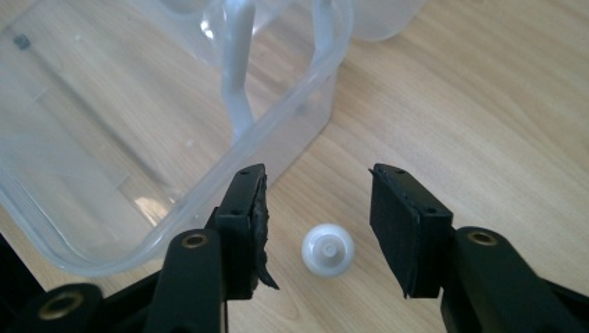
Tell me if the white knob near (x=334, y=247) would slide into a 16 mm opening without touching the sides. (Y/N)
N
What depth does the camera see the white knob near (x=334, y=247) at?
~16.8 cm
